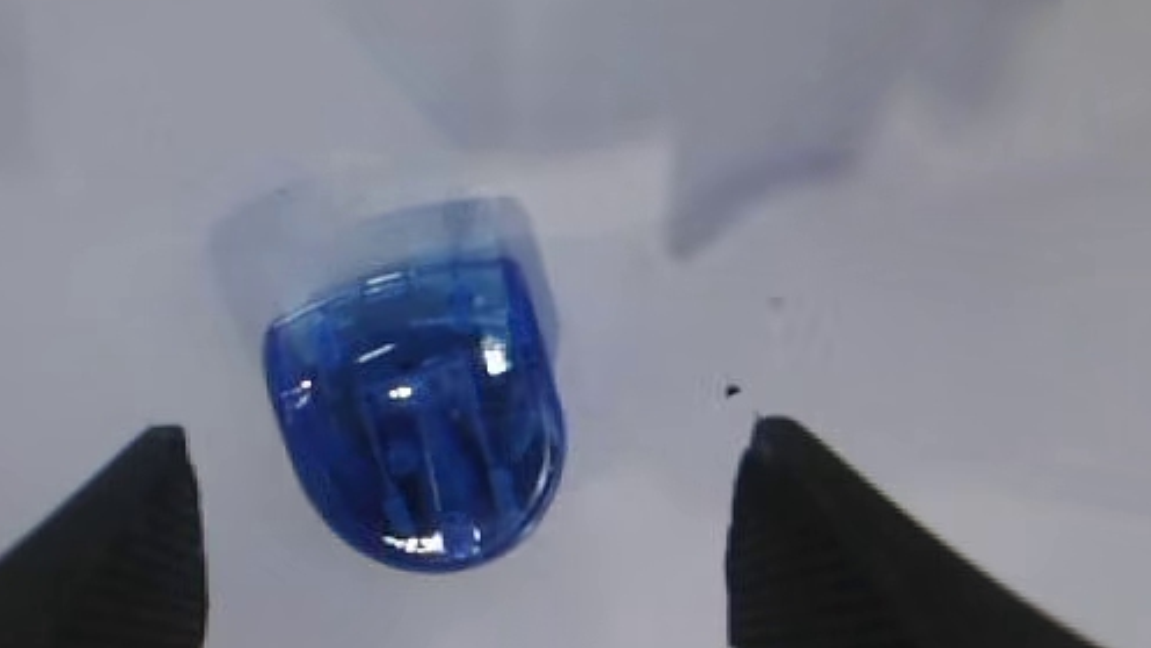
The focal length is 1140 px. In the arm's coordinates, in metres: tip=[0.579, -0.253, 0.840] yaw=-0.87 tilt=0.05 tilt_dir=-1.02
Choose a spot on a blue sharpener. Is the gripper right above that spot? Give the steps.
Blue sharpener: pixel (418, 421)
Going straight down, the gripper lands at: (447, 315)
Error right in the picture: about -0.005 m
Error up in the picture: about -0.013 m
Picture right, in the arm's axes = (cos(yaw), sin(yaw)) = (cos(-0.87), sin(-0.87)) = (0.645, -0.764)
Picture up, in the arm's axes = (-sin(yaw), cos(yaw)) = (0.764, 0.645)
Move = error right * picture right + error up * picture up = -0.005 * (0.645, -0.764) + (-0.013) * (0.764, 0.645) = (-0.013, -0.005) m
New position = tip + move = (0.579, -0.253) + (-0.013, -0.005) = (0.566, -0.258) m
Distance to move = sqrt((-0.013)^2 + (-0.005)^2) = 0.014 m
Lined up (within 0.02 m)? 0.014 < 0.02, so yes
